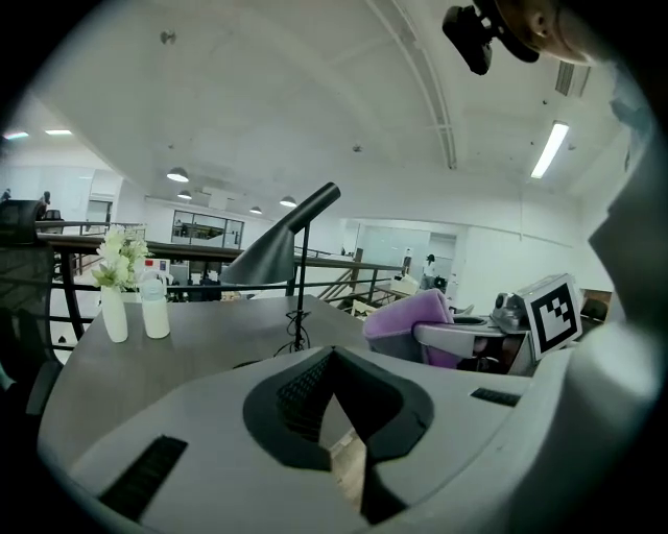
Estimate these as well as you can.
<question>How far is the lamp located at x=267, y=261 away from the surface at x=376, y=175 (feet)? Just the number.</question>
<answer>14.2</answer>
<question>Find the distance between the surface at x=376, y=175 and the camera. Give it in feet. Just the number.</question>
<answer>12.1</answer>
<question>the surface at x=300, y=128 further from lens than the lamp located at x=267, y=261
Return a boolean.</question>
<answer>True</answer>
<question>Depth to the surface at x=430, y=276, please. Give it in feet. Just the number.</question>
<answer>14.5</answer>
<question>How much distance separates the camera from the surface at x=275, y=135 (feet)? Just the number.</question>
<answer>8.5</answer>
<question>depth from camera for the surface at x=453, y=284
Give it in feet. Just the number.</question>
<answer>11.8</answer>
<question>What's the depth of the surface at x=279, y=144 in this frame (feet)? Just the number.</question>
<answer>9.4</answer>
